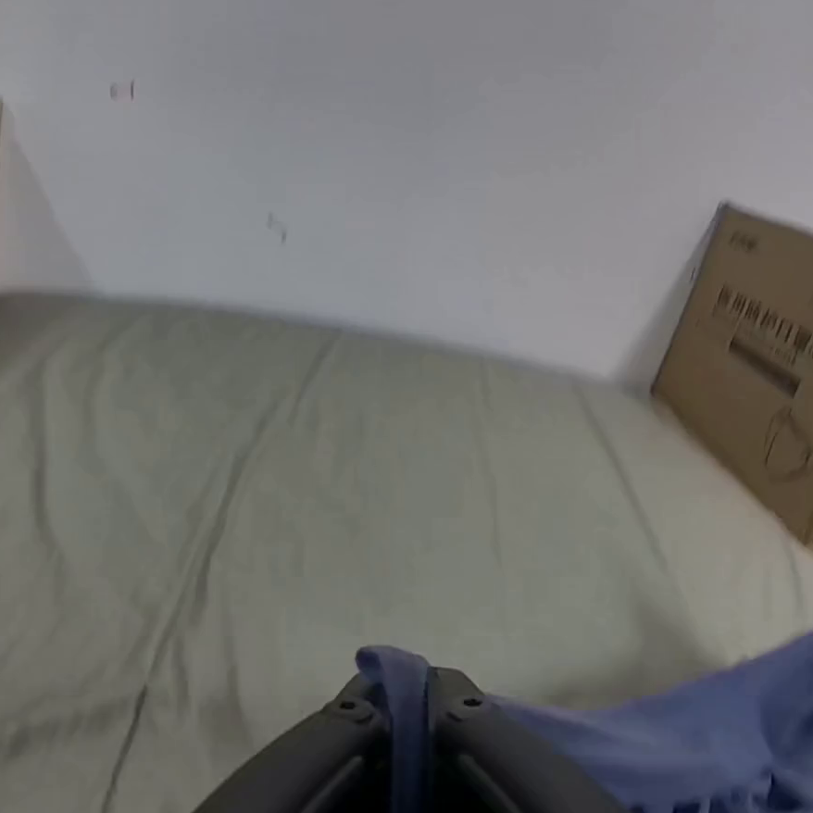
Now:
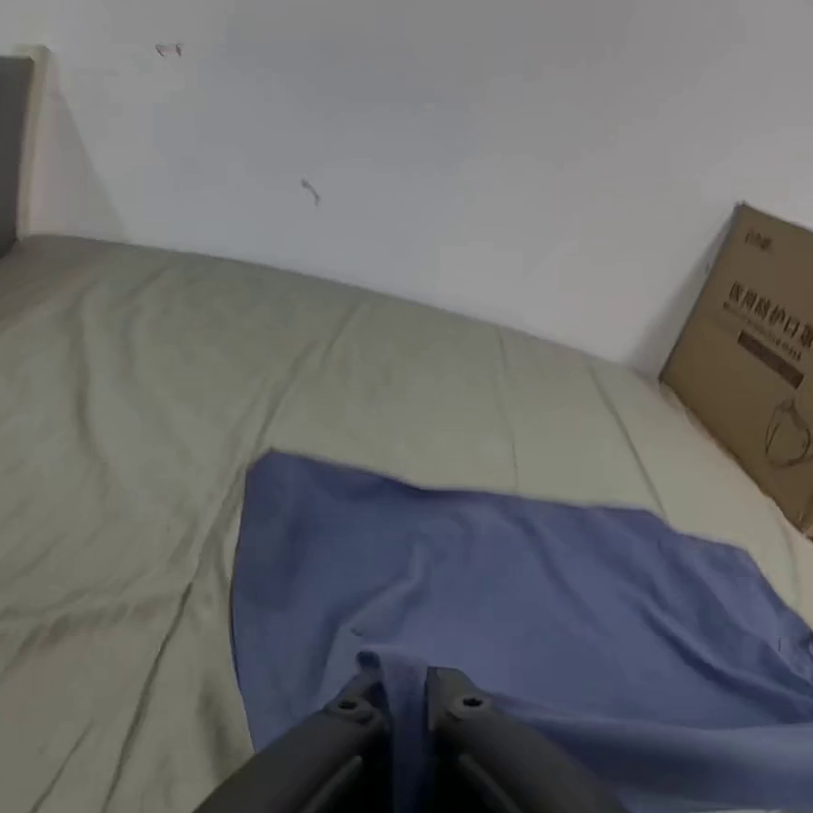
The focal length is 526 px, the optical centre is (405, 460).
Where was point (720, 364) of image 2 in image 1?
[713, 373]
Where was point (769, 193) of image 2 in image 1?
[752, 191]
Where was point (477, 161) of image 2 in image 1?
[445, 184]
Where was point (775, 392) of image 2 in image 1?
[771, 401]
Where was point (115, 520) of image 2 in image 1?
[72, 617]
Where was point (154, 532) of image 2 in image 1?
[111, 629]
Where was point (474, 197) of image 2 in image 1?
[445, 222]
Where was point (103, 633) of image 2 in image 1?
[63, 743]
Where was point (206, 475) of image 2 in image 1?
[164, 559]
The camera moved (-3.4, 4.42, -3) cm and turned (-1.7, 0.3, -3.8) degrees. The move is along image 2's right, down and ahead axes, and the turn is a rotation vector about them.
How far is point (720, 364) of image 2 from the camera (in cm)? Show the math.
In image 1: (713, 373)
Lens distortion: too large to triangulate
Estimated depth ≈ 104.6 cm
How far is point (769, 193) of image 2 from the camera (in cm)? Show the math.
In image 1: (752, 191)
Lens distortion: too large to triangulate
Estimated depth ≈ 98.2 cm
